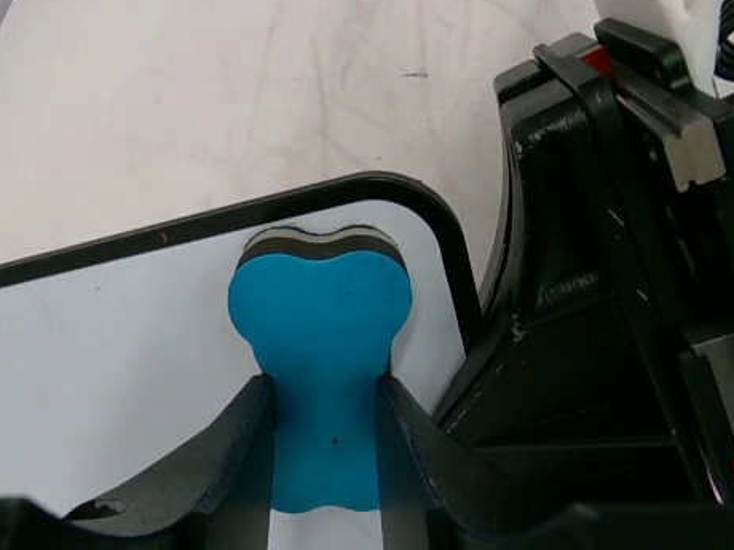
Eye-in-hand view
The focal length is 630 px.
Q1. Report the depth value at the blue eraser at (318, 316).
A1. That's 13.8 cm.

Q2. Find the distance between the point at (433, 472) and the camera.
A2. Maybe 8.7 cm.

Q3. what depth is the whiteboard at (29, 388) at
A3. The camera is 18.4 cm from the whiteboard at (29, 388).

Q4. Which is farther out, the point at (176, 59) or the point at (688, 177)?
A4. The point at (176, 59) is the farther one.

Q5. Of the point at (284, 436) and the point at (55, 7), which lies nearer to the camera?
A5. The point at (284, 436) is closest.

